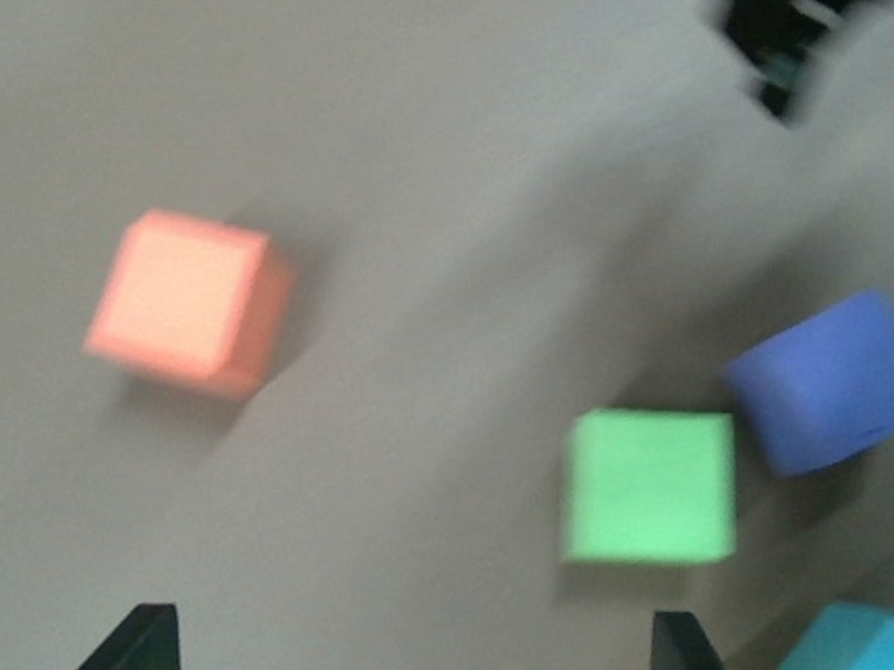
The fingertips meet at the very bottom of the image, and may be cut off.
the green block at (652,471) horizontal side vs hand ... right
